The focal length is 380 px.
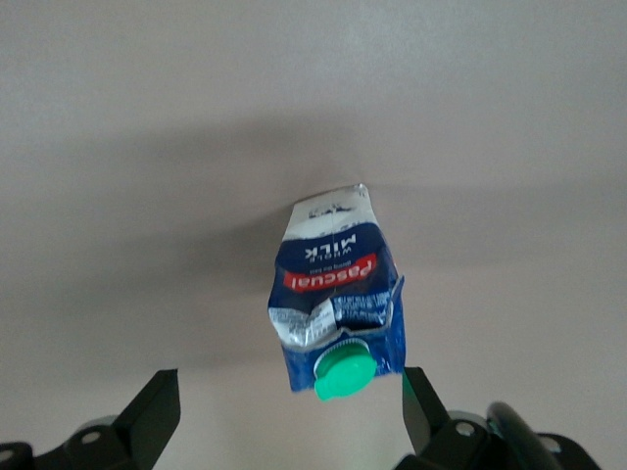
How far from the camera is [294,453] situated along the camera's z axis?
1.641ft

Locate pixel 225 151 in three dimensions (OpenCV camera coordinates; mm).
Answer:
(-84, -79, 353)

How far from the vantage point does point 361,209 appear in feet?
0.946

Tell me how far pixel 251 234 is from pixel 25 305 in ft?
0.881

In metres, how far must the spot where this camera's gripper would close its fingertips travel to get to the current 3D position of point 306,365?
0.030

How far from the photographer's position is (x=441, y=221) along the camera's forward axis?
0.379m

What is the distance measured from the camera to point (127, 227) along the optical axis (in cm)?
38.1

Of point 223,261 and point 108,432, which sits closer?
point 108,432

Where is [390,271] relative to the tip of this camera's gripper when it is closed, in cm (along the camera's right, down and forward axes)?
(5.0, -4.1, 3.7)

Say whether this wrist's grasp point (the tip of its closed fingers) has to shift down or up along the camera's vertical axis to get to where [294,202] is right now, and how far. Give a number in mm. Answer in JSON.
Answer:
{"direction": "up", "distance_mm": 93}

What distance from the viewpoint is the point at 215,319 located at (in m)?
0.421

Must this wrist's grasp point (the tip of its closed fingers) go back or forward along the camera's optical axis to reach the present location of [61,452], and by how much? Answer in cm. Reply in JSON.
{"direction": "back", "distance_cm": 6.3}

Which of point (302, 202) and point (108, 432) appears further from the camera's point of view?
point (302, 202)

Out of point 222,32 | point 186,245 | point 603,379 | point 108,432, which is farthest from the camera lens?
point 603,379

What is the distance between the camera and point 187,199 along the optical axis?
37.0 centimetres

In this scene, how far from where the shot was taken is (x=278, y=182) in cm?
36.4

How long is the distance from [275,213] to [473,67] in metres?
0.222

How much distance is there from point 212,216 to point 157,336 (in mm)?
163

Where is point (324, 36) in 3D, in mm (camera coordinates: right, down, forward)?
(8, -169, 318)

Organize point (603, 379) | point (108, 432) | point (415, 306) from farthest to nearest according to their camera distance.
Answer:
point (603, 379)
point (415, 306)
point (108, 432)

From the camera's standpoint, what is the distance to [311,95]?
1.099ft

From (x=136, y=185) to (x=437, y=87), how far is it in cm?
29.4

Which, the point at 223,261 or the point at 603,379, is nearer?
the point at 223,261

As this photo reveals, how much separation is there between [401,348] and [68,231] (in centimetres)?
35.0

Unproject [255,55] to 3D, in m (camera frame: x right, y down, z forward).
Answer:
(-0.052, -0.155, 0.323)

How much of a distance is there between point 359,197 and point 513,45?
0.609 ft

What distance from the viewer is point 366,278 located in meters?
0.199
